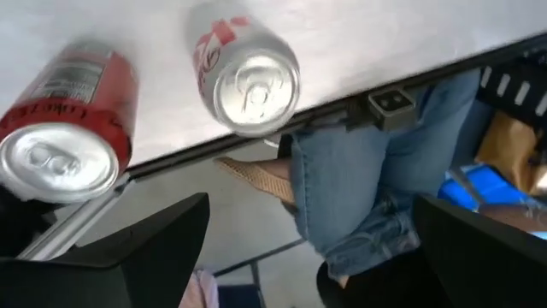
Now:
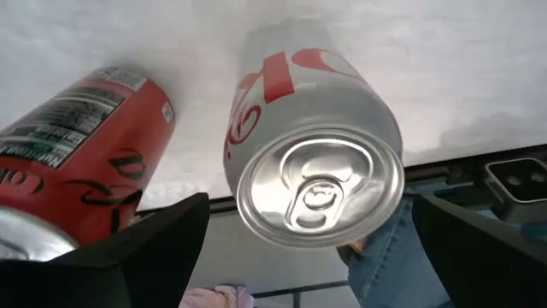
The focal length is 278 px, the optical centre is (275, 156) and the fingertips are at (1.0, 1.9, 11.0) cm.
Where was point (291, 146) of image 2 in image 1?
[240, 67]
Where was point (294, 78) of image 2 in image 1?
[235, 31]
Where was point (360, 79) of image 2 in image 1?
[271, 31]
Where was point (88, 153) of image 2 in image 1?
[102, 96]
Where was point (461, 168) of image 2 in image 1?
[355, 103]
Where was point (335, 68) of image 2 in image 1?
[255, 25]
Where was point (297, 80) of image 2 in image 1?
[237, 32]
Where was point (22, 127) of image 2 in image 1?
[50, 82]
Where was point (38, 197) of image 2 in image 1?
[85, 120]
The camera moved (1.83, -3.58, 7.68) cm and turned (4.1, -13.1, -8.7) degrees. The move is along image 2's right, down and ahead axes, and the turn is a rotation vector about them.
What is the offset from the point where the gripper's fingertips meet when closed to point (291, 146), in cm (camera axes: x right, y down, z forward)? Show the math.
In image 1: (240, 67)
Lens distortion: small
Corrected for the turn = (240, 67) rotated by (-4.1, 13.1, 8.7) degrees = (316, 89)
Parallax in y = 89 - 146 = -57 px
Pixels from centre = 89 - 156 = -67 px
Depth = (focal length · move down - pixels from centre · move ahead) / parallax = (278 · (-3.58) - (-67) · 7.68) / (-57) = (-995.24 - (-514.56)) / (-57) = -480.68 / (-57) = 8.4 cm
Right of the camera = (x - centre x) · depth / focal length = (291 - 275) · 8.4 / 278 = 0.5 cm
Down from the camera = (y - centre y) · depth / focal length = (146 - 156) · 8.4 / 278 = -0.3 cm
Offset = (right, down, depth) - fingertips = (0.5, -0.3, 8.4) - (1.0, 1.9, 11.0) = (-0.5, -2.2, -2.6) cm
Would closing now pinch that exact spot? no
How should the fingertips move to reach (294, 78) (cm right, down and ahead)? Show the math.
In image 1: (235, 31)
Lens distortion: small
Corrected for the turn = (235, 31) rotated by (-4.1, 13.1, 8.7) degrees = (316, 54)
Parallax in y = 54 - 78 = -24 px
Pixels from centre = 54 - 156 = -102 px
Depth = (focal length · move down - pixels from centre · move ahead) / parallax = (278 · (-3.58) - (-102) · 7.68) / (-24) = (-995.24 - (-783.36)) / (-24) = -211.88 / (-24) = 8.8 cm
Right of the camera = (x - centre x) · depth / focal length = (294 - 275) · 8.8 / 278 = 0.6 cm
Down from the camera = (y - centre y) · depth / focal length = (78 - 156) · 8.8 / 278 = -2.5 cm
Offset = (right, down, depth) - fingertips = (0.6, -2.5, 8.8) - (1.0, 1.9, 11.0) = (-0.4, -4.4, -2.2) cm
Would closing now pinch that exact spot? no
